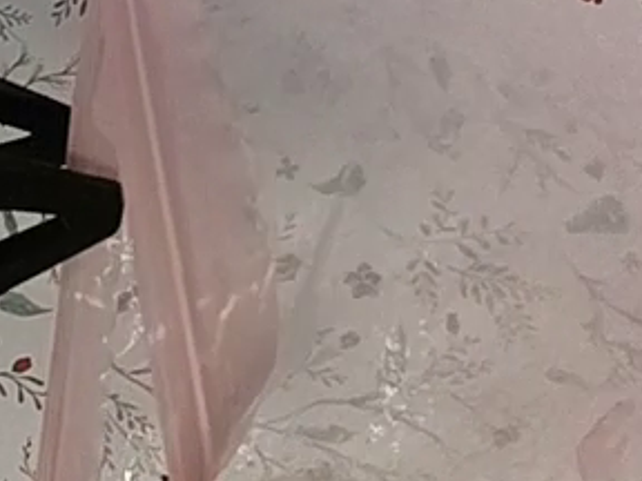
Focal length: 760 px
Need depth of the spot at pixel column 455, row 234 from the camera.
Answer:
36.8cm.
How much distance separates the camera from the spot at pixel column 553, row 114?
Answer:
37.5cm.
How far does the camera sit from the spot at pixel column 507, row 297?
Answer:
35.8cm.
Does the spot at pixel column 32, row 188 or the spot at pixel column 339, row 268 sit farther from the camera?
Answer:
The spot at pixel column 339, row 268.
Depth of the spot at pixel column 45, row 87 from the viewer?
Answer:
40.7cm.
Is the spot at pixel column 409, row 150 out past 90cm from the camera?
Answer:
No.
